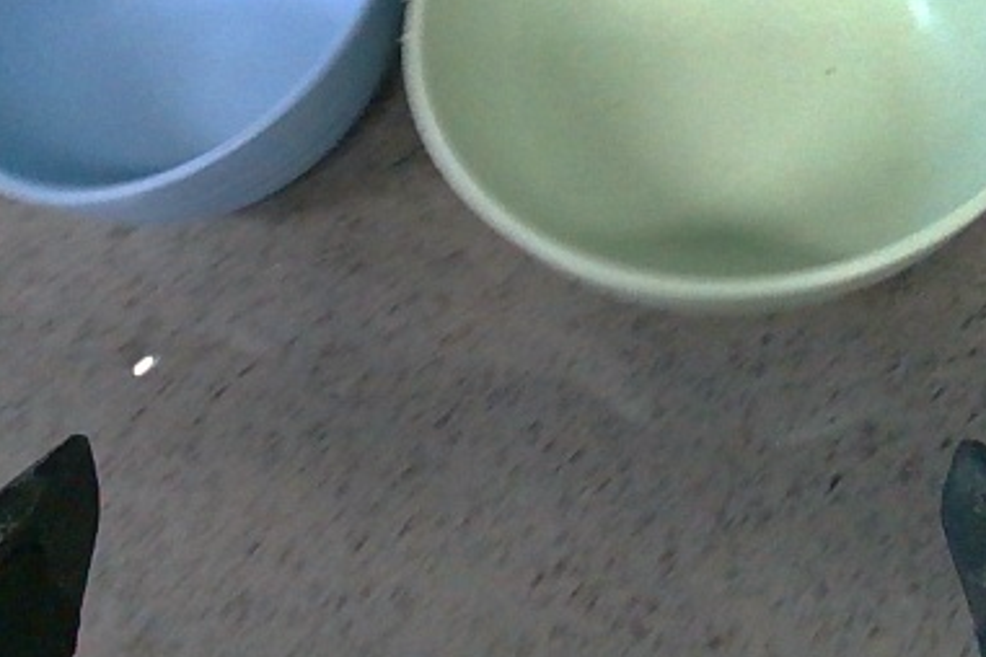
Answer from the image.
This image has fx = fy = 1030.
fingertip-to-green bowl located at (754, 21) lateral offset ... right: 8 cm
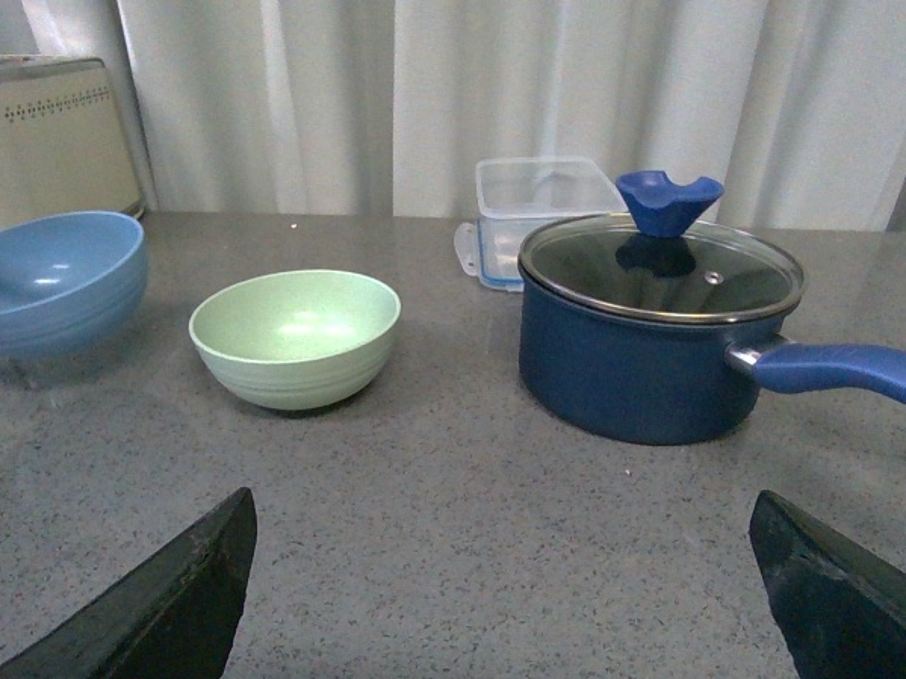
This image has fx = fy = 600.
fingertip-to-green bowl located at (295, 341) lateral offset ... left: 12 cm
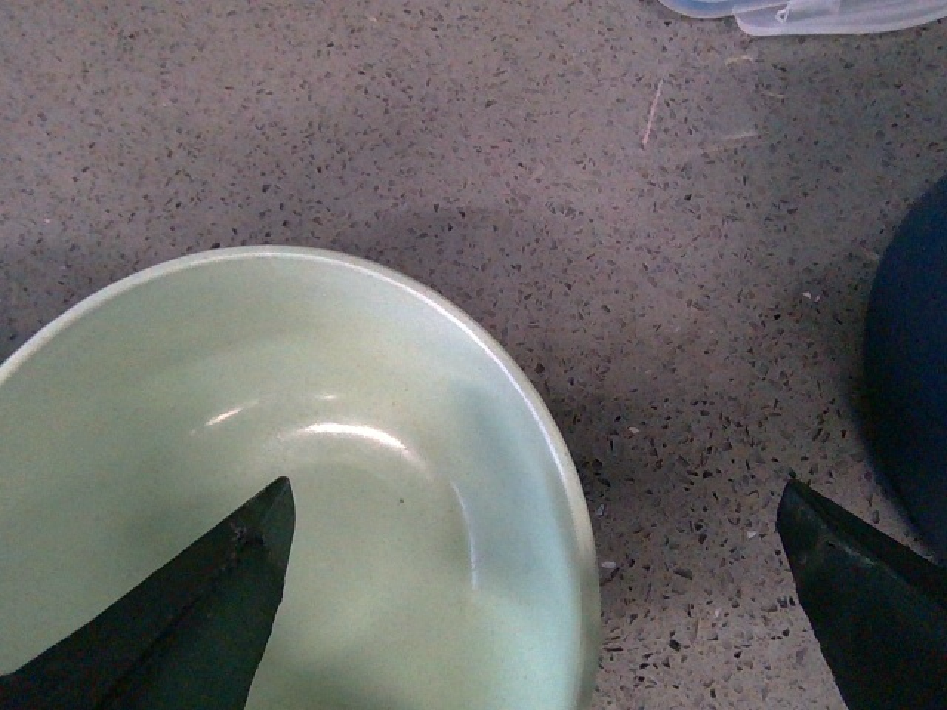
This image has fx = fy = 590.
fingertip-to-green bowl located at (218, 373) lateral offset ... left: 7 cm
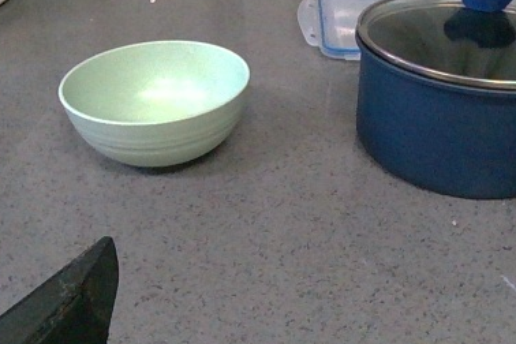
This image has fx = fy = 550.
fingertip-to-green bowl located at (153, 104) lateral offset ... left: 12 cm
